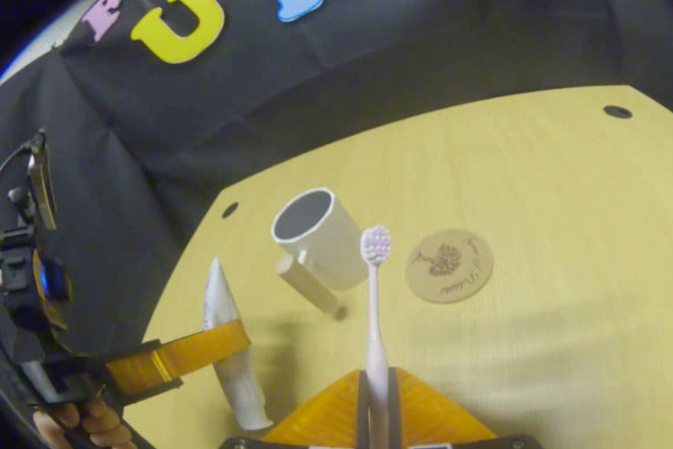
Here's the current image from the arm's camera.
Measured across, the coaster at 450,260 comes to 8.7 cm.
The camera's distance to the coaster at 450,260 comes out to 27.2 cm.
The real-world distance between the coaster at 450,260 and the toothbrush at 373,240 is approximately 14.9 cm.
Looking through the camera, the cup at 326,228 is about 25.2 cm away.
